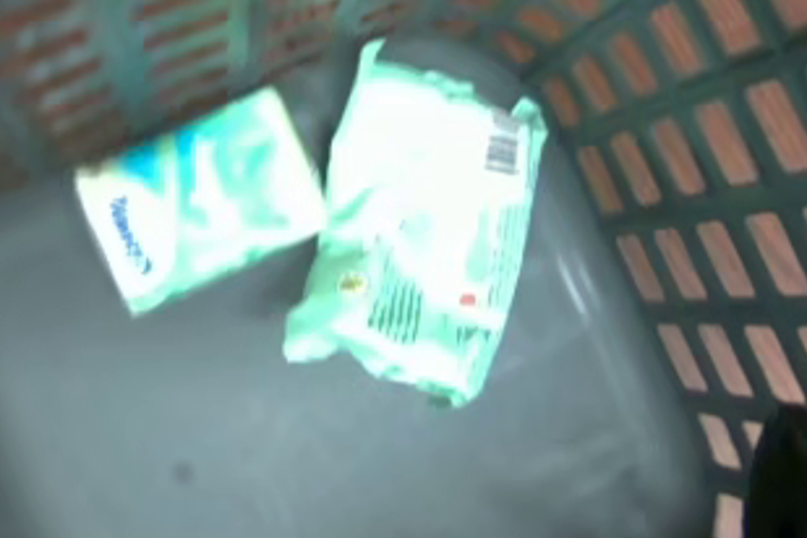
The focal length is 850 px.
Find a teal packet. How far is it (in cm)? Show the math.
Location: (434, 158)
Edges: (381, 376), (460, 81)
Apparent span = √((460 - 381)² + (376 - 81)²) = 305 px
Actual span ≈ 11.3 cm
Depth = focal length · actual span / apparent span = 850 · 11.3 / 305 = 31.5 cm
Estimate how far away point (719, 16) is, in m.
0.227
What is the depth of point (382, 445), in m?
0.314
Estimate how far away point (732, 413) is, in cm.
28.9
